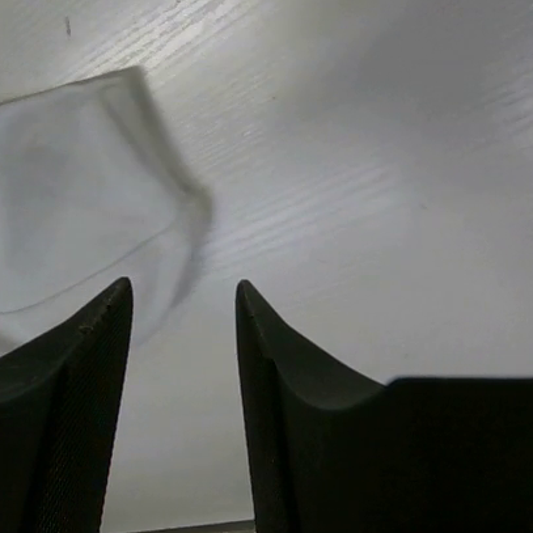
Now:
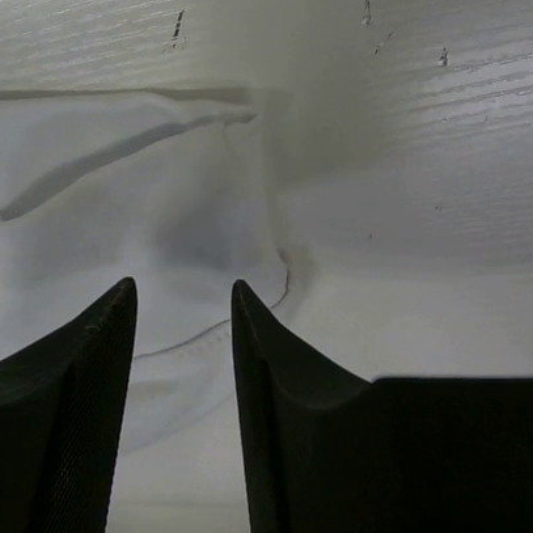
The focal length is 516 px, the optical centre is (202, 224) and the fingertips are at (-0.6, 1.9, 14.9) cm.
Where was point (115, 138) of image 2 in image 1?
[59, 120]
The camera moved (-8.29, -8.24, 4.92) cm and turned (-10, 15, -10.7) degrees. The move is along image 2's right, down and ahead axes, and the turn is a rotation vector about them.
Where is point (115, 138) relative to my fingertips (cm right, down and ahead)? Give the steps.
Same point in image 1: (59, 120)
Lens distortion: small
With the camera's turn undone = (59, 120) rotated by (10, -15, 10.7) degrees = (-79, -41)
Parallax in x = -79 - 115 = -194 px
Pixels from centre = -79 - 202 = -281 px
Depth = (focal length * move right - pixels from centre * move ahead) / parallax = (516 * (-8.29) - (-281) * 4.92) / (-194) = (-4277.64 - (-1382.52)) / (-194) = -2895.12 / (-194) = 14.9 cm
Right of the camera = (x - centre x) * depth / focal length = (115 - 202) * 14.9 / 516 = -2.5 cm
Down from the camera = (y - centre y) * depth / focal length = (138 - 224) * 14.9 / 516 = -2.5 cm
From the fingertips = (right, down, depth) - fingertips = (-2.5, -2.5, 14.9) - (-0.6, 1.9, 14.9) = (-1.9, -4.4, 0.0) cm
Between the fingers? no
